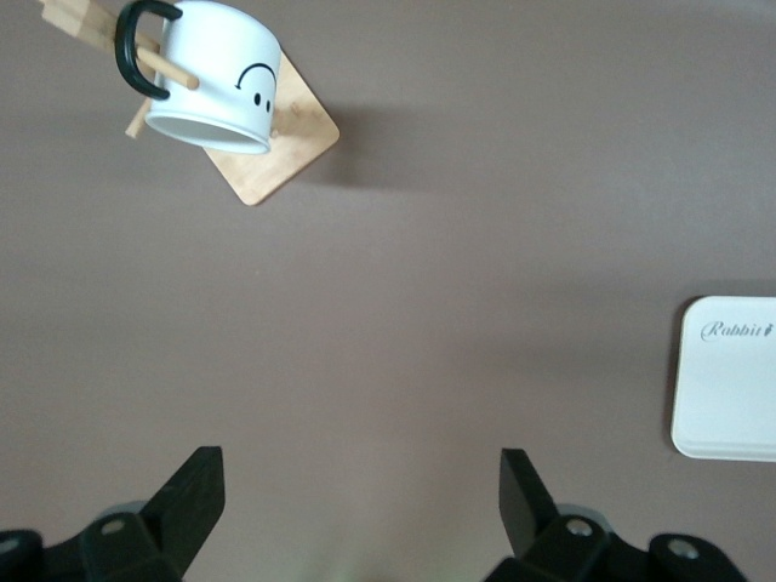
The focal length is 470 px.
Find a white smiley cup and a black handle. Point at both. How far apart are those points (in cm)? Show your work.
White smiley cup: pixel (214, 41), depth ~ 33.2 cm
Black handle: pixel (152, 90), depth ~ 32.7 cm
Gap across the image ~ 5.5 cm
Depth gap = 33.2 - 32.7 = 0.5 cm
Straight-line distance = sqrt(gap across the image**2 + depth gap**2) = sqrt(5.5**2 + 0.5**2) = 5.5 cm
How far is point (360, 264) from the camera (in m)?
0.64
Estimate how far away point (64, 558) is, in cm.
10.2
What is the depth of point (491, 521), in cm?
67.8
